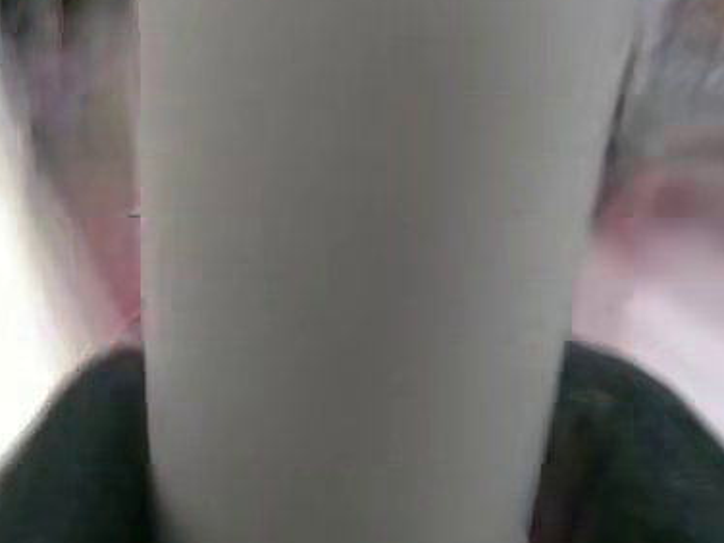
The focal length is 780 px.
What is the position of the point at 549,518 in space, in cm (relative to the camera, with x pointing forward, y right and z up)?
(7.2, 1.7, -2.2)

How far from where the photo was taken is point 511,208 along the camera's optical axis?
0.060 metres

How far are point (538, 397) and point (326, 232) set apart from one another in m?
0.025

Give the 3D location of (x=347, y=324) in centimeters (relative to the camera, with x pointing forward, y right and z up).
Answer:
(5.8, -0.1, -0.4)

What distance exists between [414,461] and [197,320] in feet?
0.069

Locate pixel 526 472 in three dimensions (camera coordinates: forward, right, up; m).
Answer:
(0.071, 0.014, -0.018)

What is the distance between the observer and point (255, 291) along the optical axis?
59mm

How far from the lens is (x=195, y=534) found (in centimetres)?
6.6

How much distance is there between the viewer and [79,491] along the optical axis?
5.8cm

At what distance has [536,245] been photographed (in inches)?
2.47

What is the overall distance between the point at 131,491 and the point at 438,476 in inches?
1.00

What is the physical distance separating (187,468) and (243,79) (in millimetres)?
33

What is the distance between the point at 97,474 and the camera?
0.060 m

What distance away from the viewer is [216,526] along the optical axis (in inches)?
2.57

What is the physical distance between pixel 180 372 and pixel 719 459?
1.77 inches

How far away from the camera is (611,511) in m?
0.065

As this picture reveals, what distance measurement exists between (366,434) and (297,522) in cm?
1.0

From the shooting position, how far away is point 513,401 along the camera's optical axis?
0.218 ft
